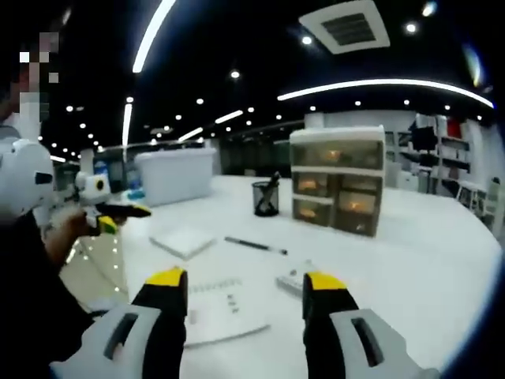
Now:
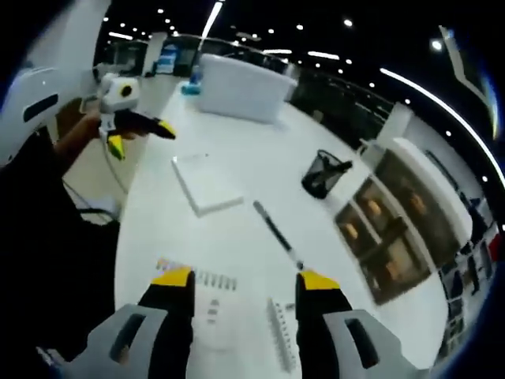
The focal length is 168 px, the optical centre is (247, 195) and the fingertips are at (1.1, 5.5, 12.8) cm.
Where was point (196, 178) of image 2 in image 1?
[172, 239]
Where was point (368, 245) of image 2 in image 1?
[326, 211]
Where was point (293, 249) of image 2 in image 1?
[270, 246]
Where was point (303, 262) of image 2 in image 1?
[286, 249]
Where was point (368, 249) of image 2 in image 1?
[329, 213]
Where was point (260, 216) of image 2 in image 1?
[233, 243]
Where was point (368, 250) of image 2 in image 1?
[329, 213]
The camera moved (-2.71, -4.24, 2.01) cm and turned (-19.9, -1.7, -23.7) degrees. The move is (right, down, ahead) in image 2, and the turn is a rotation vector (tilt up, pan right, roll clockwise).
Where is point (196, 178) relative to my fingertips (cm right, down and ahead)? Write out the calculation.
Match in image 1: (172, 239)
Lens distortion: too large to triangulate
Depth ~ 32.4 cm
Right of the camera ~ -10.3 cm
Down from the camera ~ -3.4 cm
From the fingertips = (right, down, depth) - fingertips = (-10.3, -3.4, 32.4) - (1.1, 5.5, 12.8) = (-11.4, -8.9, 19.6) cm
Would closing now pinch that exact spot? no
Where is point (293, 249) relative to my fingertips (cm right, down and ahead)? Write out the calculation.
Match in image 1: (270, 246)
Lens distortion: too large to triangulate
Depth ~ 26.2 cm
Right of the camera ~ 7.6 cm
Down from the camera ~ 9.2 cm
From the fingertips = (right, down, depth) - fingertips = (7.6, 9.2, 26.2) - (1.1, 5.5, 12.8) = (6.5, 3.7, 13.4) cm
Would closing now pinch that exact spot? no
